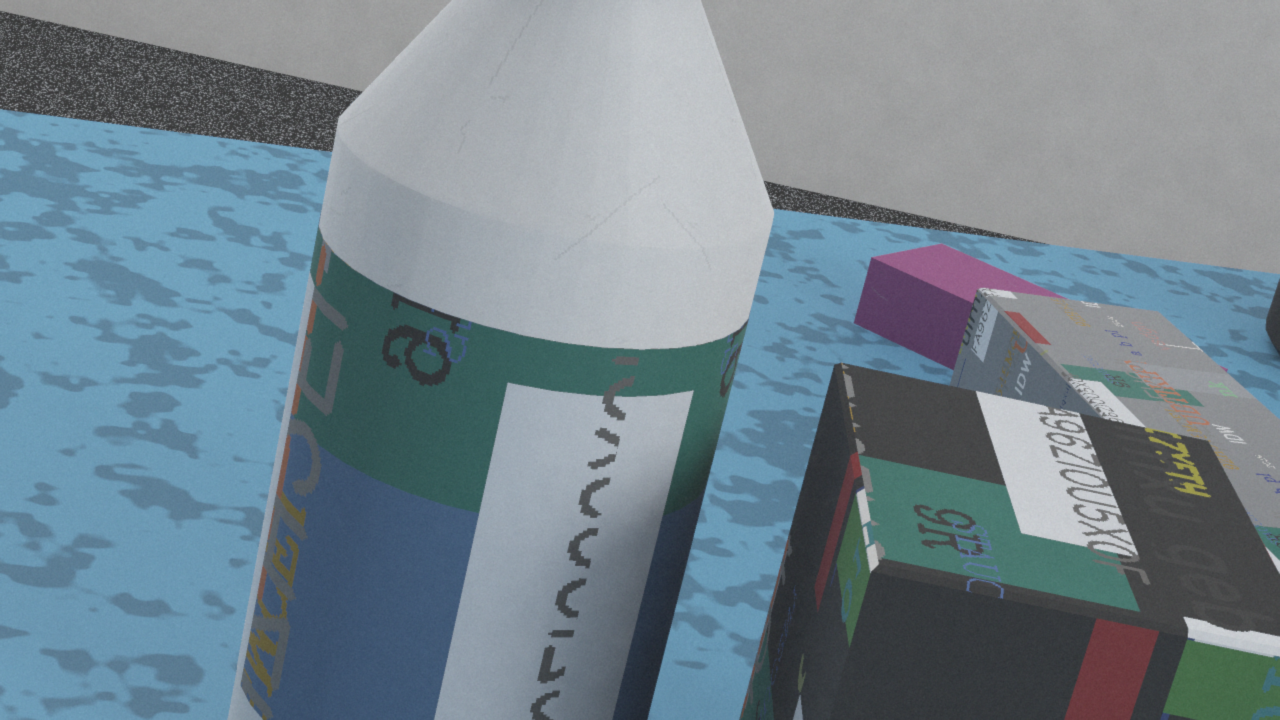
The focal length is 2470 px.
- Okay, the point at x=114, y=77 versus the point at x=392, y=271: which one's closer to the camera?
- The point at x=392, y=271.
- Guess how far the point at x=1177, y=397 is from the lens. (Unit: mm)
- 500 millimeters.
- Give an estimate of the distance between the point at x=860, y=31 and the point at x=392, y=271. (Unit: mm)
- 3027 millimeters.
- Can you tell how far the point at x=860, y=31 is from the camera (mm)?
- 3294 millimeters.
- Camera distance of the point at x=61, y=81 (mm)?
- 3081 millimeters.
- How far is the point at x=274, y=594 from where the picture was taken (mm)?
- 341 millimeters.
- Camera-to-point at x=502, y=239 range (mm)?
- 308 millimeters.
